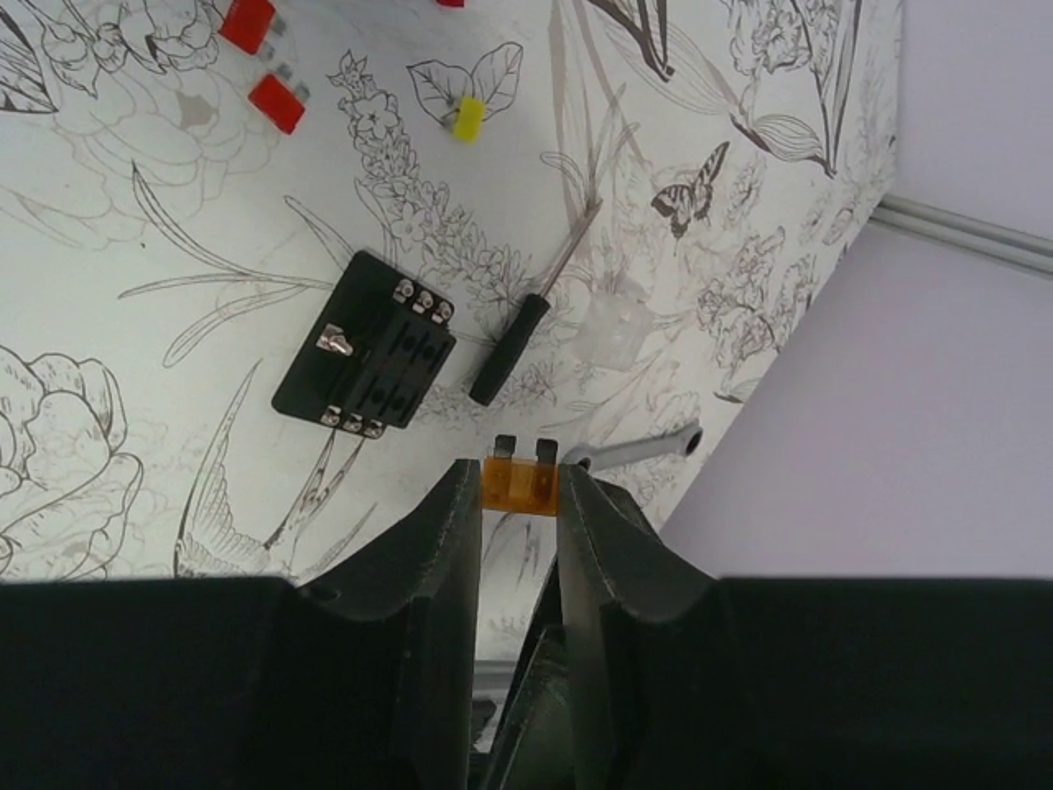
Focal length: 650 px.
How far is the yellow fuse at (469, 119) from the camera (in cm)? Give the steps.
Real size ≈ 1.9 cm
Opposite edges: (463, 140), (475, 99)
Size in the image = √((475 − 463)² + (140 − 99)²) = 43 px
Distance from the camera = focal length × real size ÷ size in the image = 650 × 1.9 ÷ 43 = 28.7 cm
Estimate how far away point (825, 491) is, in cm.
74.5
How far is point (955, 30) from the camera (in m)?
0.575
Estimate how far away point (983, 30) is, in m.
0.562
